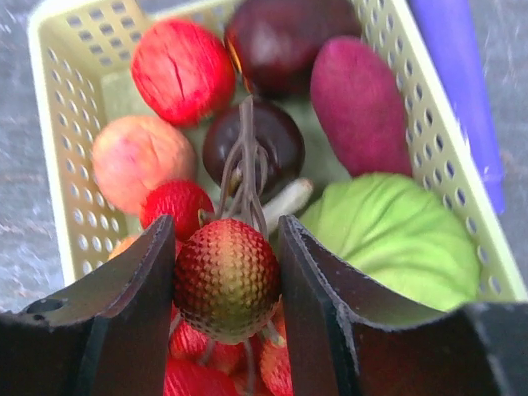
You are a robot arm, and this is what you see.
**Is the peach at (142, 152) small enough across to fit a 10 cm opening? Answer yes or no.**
yes

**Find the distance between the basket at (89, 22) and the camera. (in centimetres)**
From the lens, the basket at (89, 22) is about 27.4 cm away.

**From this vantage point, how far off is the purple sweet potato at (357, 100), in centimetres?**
The purple sweet potato at (357, 100) has a depth from the camera of 22.7 cm.

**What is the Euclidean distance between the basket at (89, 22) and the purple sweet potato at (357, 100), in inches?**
The distance of the basket at (89, 22) from the purple sweet potato at (357, 100) is about 6.8 in.

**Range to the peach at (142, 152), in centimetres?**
Looking through the camera, the peach at (142, 152) is about 24.7 cm away.

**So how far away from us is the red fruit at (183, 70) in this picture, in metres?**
From the lens, the red fruit at (183, 70) is about 0.262 m away.

